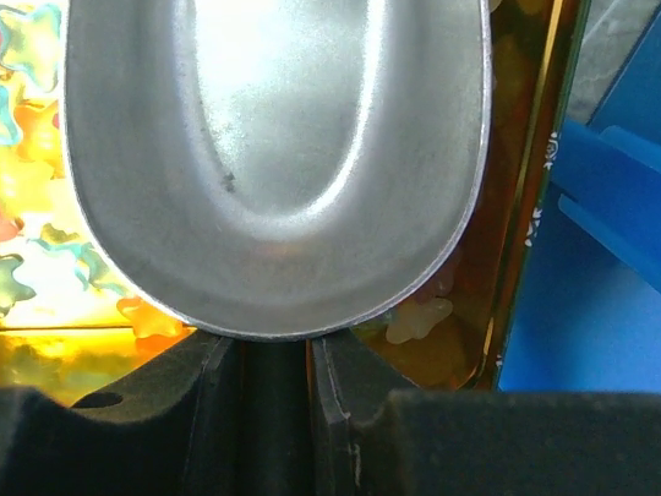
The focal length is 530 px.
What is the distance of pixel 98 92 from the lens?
10.5 centimetres

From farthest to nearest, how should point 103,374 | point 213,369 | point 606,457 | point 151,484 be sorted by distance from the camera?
point 103,374 → point 213,369 → point 151,484 → point 606,457

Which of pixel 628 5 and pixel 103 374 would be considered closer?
pixel 628 5

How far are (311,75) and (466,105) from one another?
0.039m

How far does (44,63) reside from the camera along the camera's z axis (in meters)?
0.126

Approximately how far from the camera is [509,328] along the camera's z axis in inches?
5.63

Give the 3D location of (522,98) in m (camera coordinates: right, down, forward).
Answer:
(0.043, -0.034, 0.122)

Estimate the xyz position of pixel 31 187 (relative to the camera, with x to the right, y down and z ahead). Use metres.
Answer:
(-0.083, -0.017, 0.141)

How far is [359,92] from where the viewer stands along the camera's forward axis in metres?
0.127

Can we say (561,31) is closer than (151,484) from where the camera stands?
No

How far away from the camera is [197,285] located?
11.1 centimetres

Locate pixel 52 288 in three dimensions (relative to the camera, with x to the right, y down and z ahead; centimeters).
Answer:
(-8.5, 1.2, 15.8)

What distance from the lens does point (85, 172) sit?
0.333 ft

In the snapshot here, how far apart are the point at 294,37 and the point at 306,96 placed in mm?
14

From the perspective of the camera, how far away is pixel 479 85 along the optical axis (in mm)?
106

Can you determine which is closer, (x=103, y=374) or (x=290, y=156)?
(x=290, y=156)

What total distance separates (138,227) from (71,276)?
6.1cm

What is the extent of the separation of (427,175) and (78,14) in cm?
7.7

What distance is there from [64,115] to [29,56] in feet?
0.138

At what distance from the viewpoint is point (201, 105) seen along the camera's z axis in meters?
0.123

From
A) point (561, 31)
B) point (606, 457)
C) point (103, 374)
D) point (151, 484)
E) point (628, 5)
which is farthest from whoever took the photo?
point (103, 374)

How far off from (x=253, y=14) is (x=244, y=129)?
0.026m

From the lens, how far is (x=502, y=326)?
14.3 cm
